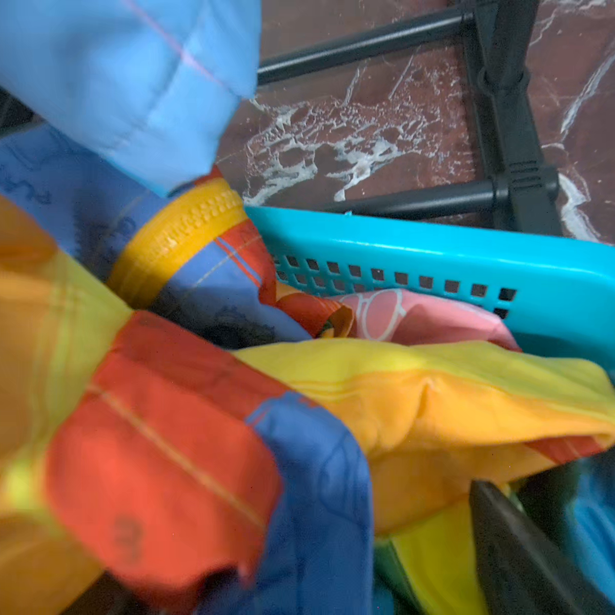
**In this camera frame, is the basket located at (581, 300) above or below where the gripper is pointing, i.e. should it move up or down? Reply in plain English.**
In the picture, up.

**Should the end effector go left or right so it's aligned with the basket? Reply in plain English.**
Right, no doubt.

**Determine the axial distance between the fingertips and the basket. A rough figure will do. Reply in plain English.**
Roughly 2 inches.

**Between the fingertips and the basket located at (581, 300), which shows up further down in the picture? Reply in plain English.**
The fingertips are further down in the picture.

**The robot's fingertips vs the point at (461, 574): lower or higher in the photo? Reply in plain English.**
In the photo, the robot's fingertips appear higher than the point at (461, 574).

